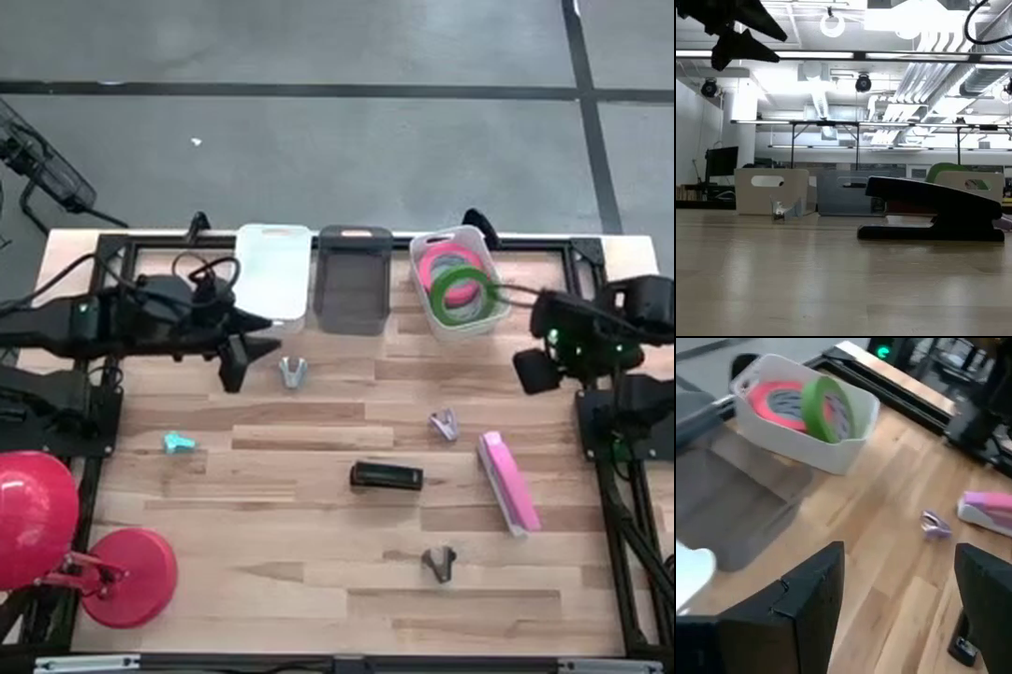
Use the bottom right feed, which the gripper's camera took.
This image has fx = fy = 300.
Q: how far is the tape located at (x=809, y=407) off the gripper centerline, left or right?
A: 9.9 cm to the left
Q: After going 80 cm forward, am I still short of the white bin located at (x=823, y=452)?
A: nope
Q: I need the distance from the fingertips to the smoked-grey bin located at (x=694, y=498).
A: 35.1 cm
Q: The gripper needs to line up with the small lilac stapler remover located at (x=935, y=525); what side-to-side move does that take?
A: 8.5 cm to the right
